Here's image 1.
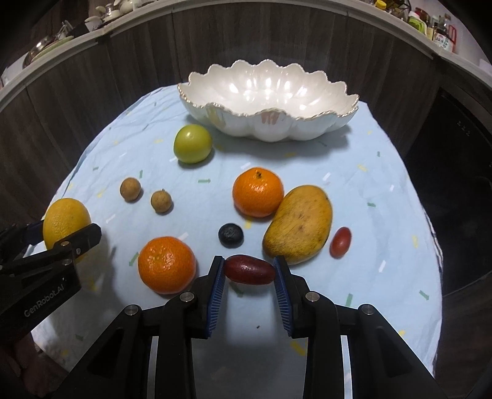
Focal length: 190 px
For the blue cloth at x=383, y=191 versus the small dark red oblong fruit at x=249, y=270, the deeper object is the blue cloth.
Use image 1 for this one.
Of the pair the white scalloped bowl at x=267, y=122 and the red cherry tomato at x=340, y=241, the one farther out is the white scalloped bowl.
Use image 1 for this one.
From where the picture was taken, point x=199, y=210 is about 7 inches away.
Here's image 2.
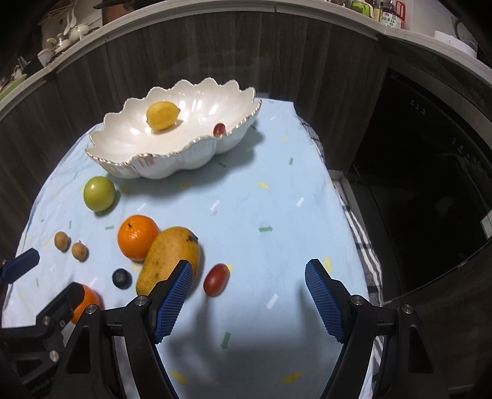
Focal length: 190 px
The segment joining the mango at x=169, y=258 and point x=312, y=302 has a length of 5 inches.
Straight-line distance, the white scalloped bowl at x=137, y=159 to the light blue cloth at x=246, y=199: 5 inches.
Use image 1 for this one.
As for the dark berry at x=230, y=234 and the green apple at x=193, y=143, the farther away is the green apple.
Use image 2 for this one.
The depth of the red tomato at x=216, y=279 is 6 inches.
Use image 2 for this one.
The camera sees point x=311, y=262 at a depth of 4 inches.
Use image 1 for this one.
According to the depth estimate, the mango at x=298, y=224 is 5 inches from the camera.
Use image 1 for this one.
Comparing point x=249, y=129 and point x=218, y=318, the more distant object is point x=249, y=129.
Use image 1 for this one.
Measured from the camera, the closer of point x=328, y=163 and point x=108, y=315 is point x=108, y=315.
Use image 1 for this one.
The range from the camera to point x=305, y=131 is 8 inches.
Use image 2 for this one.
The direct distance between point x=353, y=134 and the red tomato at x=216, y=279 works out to 31 inches.
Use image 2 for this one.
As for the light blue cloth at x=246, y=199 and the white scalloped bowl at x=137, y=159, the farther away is the light blue cloth.
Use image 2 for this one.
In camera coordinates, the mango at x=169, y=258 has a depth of 5 inches.
